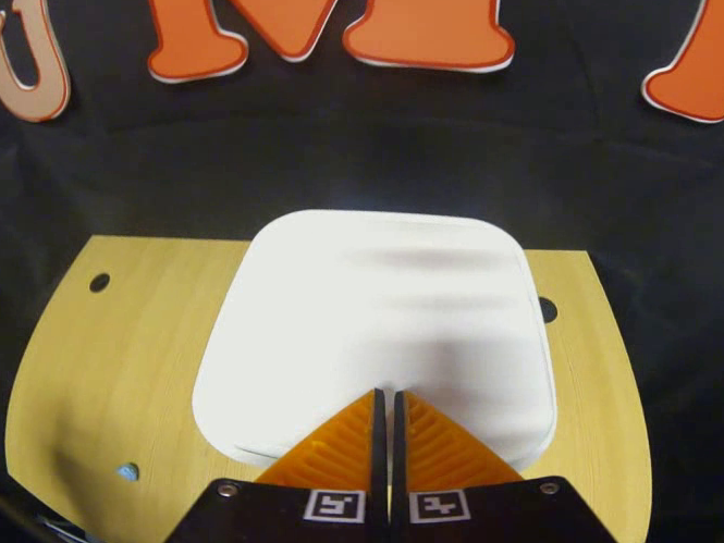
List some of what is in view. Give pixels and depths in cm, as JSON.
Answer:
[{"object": "bin lid", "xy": [382, 306], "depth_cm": 21.7}]

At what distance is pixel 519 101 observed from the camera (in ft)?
0.911

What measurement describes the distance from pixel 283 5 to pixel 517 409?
1.182 ft

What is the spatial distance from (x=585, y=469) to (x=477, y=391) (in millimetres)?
355

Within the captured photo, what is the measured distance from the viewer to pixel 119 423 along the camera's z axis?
14.90 inches

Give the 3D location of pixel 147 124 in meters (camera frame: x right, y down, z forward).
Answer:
(-0.260, -0.191, 0.323)

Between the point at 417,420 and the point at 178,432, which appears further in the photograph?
the point at 178,432

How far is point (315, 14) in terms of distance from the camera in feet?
0.680

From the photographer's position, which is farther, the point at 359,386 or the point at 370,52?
the point at 370,52

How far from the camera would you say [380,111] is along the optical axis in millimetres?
309

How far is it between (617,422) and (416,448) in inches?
18.24

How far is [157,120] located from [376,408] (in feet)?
1.317

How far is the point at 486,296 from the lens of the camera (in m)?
0.215

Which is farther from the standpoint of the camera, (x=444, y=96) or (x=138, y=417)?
(x=138, y=417)

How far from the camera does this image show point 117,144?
350 mm

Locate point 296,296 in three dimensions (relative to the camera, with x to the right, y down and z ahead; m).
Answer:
(-0.042, 0.019, 0.222)

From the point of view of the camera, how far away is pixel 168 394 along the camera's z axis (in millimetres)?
421

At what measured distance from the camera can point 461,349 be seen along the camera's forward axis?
0.192 metres
